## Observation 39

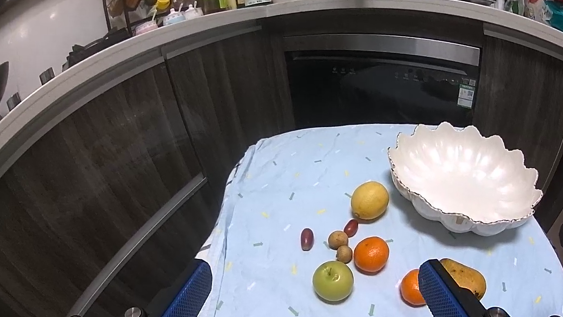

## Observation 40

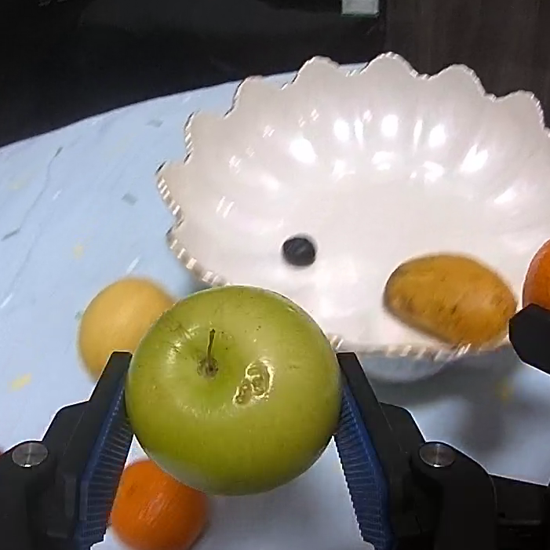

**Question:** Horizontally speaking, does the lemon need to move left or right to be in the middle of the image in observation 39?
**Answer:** Left.

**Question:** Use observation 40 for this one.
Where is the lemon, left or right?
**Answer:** Left.

